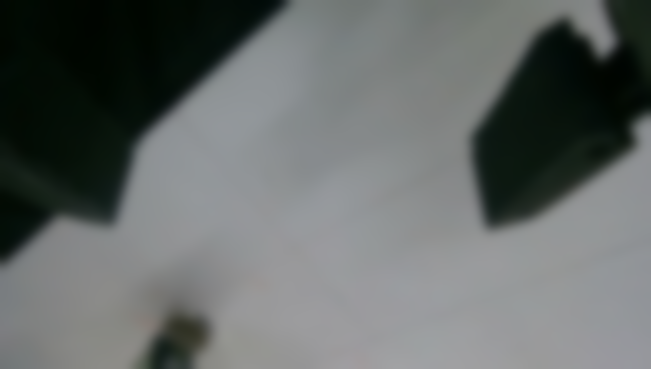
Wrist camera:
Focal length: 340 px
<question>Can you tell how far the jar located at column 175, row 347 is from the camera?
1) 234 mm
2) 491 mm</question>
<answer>1) 234 mm</answer>
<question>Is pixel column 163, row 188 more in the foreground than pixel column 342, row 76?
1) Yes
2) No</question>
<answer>2) No</answer>
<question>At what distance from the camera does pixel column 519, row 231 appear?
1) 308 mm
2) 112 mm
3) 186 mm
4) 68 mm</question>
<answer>3) 186 mm</answer>
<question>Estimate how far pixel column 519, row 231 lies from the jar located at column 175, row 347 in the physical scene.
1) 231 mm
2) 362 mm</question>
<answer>1) 231 mm</answer>
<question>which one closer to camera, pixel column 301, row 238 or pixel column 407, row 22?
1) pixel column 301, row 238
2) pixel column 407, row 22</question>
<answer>2) pixel column 407, row 22</answer>
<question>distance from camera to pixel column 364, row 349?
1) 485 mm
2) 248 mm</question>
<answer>2) 248 mm</answer>
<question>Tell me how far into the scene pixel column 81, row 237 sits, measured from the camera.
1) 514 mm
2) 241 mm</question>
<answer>2) 241 mm</answer>
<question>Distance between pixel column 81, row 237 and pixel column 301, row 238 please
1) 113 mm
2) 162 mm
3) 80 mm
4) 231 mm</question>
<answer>2) 162 mm</answer>
